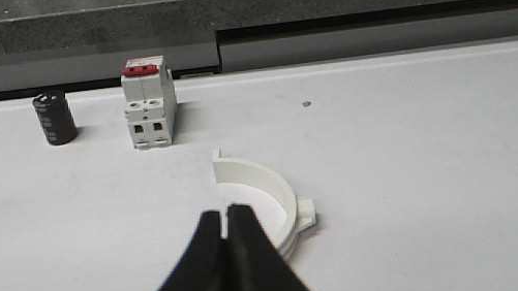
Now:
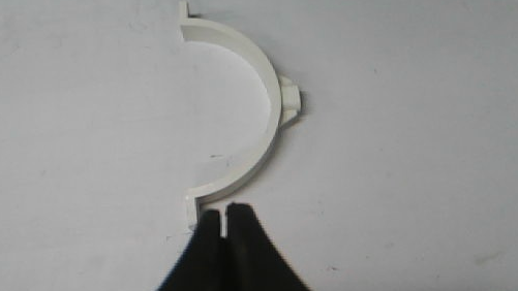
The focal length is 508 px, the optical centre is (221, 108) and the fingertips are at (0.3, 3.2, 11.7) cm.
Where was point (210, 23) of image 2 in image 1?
[238, 159]
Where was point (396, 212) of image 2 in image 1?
out of view
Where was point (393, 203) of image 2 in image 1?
out of view
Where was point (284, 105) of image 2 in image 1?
[300, 213]
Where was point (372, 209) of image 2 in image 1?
out of view
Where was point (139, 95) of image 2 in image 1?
[173, 219]
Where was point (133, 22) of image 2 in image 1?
[175, 172]
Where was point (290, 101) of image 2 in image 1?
[304, 210]
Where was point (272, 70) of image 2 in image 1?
[290, 191]
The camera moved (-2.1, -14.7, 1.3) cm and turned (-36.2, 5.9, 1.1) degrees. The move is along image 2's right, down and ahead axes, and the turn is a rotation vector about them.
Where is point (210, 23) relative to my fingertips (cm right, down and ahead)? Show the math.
Match in image 1: (238, 159)
Lens distortion: small
Without the rotation = (238, 159) rotated by (36.2, -5.9, -1.1) degrees = (180, -191)
Shift in y = -191 - 23 = -214 px
Pixels from centre = -191 - 108 = -299 px
Depth = (focal length · move down - pixels from centre · move ahead) / shift = (508 · (-14.7) - (-299) · 1.3) / (-214) = (-7467.6 - (-388.7)) / (-214) = -7078.9 / (-214) = 33.1 cm
Right of the camera = (x - centre x) · depth / focal length = (210 - 221) · 33.1 / 508 = -0.7 cm
Down from the camera = (y - centre y) · depth / focal length = (23 - 108) · 33.1 / 508 = -5.5 cm
Offset = (right, down, depth) - fingertips = (-0.7, -5.5, 33.1) - (0.3, 3.2, 11.7) = (-1.0, -8.7, 21.4) cm
Would the fingertips close on that exact spot? no
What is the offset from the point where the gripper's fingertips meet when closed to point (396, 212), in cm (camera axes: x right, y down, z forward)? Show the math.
Match in image 1: out of view, so can't triangulate
Depth ≈ 29.6 cm
Right of the camera = (x - centre x) · depth / focal length = (396 - 221) · 29.6 / 508 = 10.2 cm
Down from the camera = (y - centre y) · depth / focal length = (212 - 108) · 29.6 / 508 = 6.1 cm
Offset = (right, down, depth) - fingertips = (10.2, 6.1, 29.6) - (0.3, 3.2, 11.7) = (9.9, 2.9, 17.9) cm
Would the fingertips close on that exact spot? no
